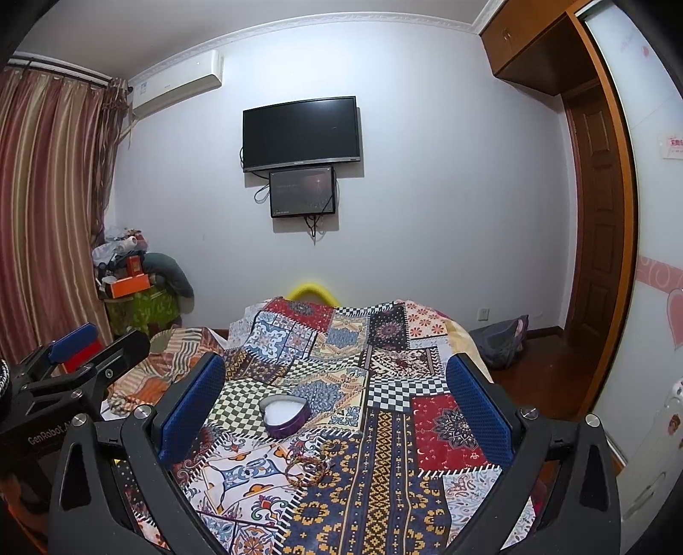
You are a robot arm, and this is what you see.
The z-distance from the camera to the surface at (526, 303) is 1.61 m.
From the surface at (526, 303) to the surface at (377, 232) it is 1.28 m.
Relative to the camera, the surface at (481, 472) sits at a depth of 0.25 m.
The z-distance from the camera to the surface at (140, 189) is 1.61 m.
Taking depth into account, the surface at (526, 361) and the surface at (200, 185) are 2.59 m apart.
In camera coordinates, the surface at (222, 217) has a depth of 1.63 m.
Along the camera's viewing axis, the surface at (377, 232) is 1.58 m out.
